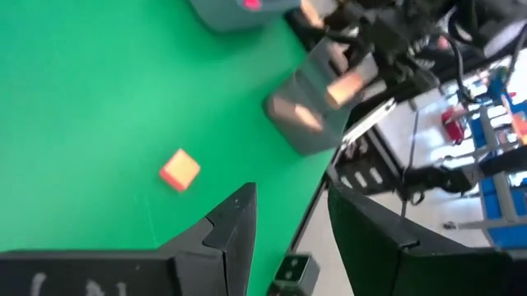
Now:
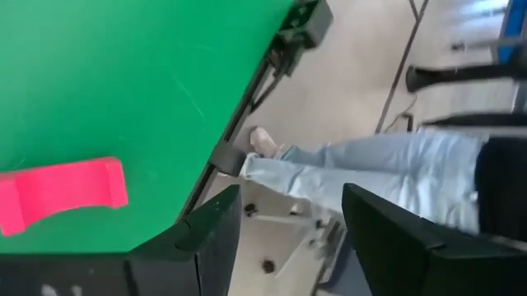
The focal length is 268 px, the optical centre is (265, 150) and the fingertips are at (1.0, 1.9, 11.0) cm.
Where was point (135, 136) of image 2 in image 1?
out of view
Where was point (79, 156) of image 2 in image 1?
out of view
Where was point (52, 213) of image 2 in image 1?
out of view
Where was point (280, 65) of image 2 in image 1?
out of view
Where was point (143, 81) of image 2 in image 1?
out of view
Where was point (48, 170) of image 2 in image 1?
out of view
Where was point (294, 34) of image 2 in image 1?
[287, 285]
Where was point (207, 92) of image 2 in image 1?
out of view
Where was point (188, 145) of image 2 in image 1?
out of view
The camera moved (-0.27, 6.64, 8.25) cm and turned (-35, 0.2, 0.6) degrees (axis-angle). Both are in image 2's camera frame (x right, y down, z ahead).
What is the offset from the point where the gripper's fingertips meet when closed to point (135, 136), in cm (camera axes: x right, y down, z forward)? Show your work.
Match in image 1: out of view, so can't triangulate
Depth ≈ 20.0 cm
Right of the camera = (x - centre x) · depth / focal length = (135 - 265) · 20.0 / 268 = -9.7 cm
Down from the camera = (y - centre y) · depth / focal length = (136 - 150) · 20.0 / 268 = -1.0 cm
Offset = (right, down, depth) - fingertips = (-9.7, -1.0, 20.0) - (1.0, 1.9, 11.0) = (-10.7, -2.9, 9.0) cm
Between the fingers? no
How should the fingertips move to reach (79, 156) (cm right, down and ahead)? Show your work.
Match in image 1: out of view, so can't triangulate
Depth ≈ 17.9 cm
Right of the camera ≈ -12.6 cm
Down from the camera ≈ 0.4 cm
Offset = (right, down, depth) - fingertips = (-12.6, 0.4, 17.9) - (1.0, 1.9, 11.0) = (-13.6, -1.5, 6.9) cm
Between the fingers? no
